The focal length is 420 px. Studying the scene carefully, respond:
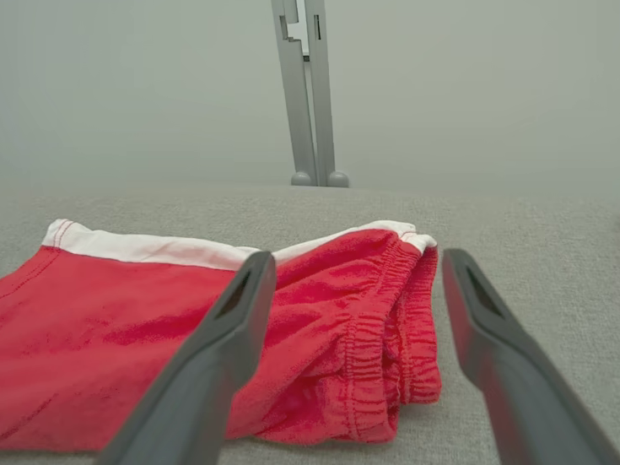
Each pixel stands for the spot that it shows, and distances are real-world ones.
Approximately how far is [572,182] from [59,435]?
29.91 inches

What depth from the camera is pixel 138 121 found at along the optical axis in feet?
2.66

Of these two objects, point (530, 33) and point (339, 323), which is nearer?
point (339, 323)

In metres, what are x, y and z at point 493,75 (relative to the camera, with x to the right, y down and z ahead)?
(0.280, -0.241, 0.620)

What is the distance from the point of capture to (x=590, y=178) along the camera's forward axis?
66.8 centimetres

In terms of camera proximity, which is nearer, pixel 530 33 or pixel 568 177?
pixel 530 33

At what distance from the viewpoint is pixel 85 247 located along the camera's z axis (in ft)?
1.13

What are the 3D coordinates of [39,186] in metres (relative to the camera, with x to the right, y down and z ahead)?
(-0.322, -0.055, 0.517)

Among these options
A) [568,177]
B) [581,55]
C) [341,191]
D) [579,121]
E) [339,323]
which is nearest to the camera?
[339,323]

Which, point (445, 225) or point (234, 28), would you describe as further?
point (234, 28)

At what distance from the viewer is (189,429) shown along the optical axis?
0.214ft

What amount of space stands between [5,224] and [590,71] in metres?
0.77

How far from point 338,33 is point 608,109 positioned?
1.419 feet

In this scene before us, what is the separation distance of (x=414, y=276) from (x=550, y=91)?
0.54 meters

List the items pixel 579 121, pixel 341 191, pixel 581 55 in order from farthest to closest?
1. pixel 579 121
2. pixel 581 55
3. pixel 341 191

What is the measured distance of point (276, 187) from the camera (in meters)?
0.46

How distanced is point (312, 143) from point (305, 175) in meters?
0.06

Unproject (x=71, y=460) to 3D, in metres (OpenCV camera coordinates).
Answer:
(-0.118, 0.113, 0.212)

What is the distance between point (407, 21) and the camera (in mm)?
608

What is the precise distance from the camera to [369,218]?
1.230 ft

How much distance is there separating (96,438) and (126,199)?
0.30 metres

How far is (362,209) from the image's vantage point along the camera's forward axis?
39.5 centimetres

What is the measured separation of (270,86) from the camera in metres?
0.71
